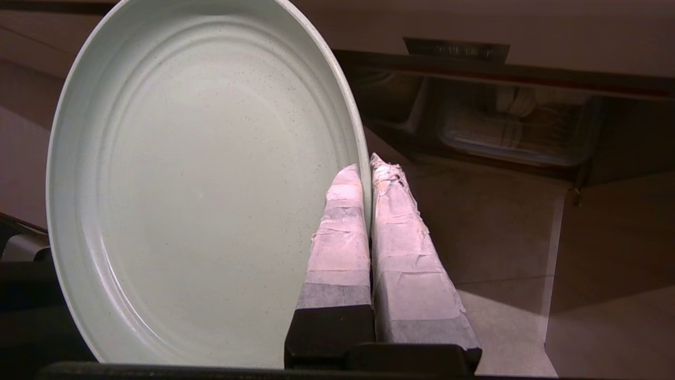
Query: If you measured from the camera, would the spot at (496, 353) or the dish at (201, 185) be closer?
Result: The dish at (201, 185).
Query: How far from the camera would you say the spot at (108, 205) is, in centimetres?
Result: Approximately 20.2 centimetres.
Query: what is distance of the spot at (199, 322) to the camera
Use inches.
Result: Approximately 7.3 inches.
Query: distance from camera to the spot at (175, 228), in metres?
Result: Approximately 0.191 metres.
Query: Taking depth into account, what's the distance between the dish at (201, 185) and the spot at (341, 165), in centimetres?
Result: Approximately 8.3 centimetres.
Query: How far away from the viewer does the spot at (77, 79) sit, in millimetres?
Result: Approximately 180 millimetres.
